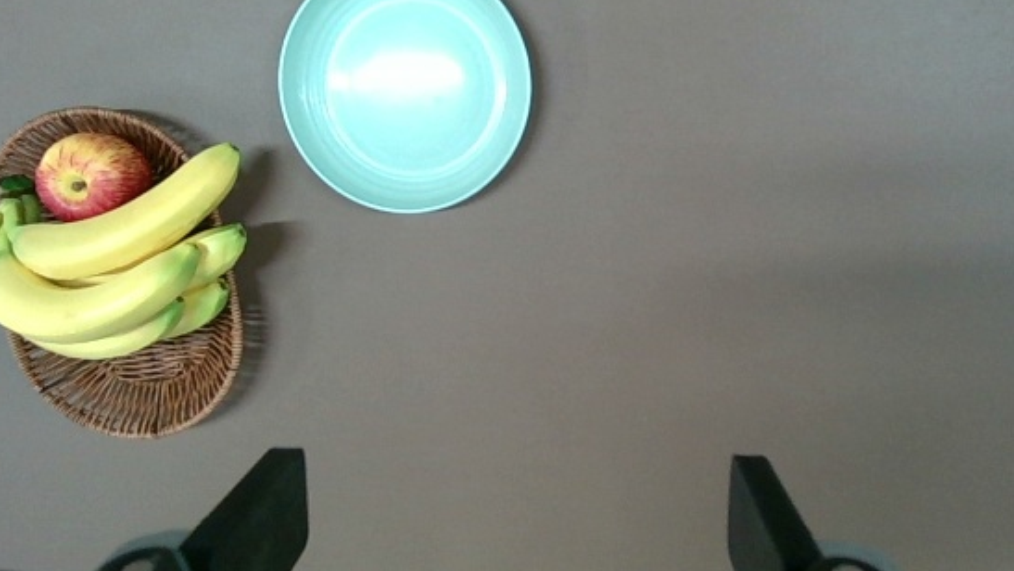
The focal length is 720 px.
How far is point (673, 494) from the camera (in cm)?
62.7
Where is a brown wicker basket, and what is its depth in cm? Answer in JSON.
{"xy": [152, 392], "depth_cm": 62.3}
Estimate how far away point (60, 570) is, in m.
0.68
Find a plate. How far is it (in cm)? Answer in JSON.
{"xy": [403, 71], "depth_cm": 57.1}
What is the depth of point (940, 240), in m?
0.58
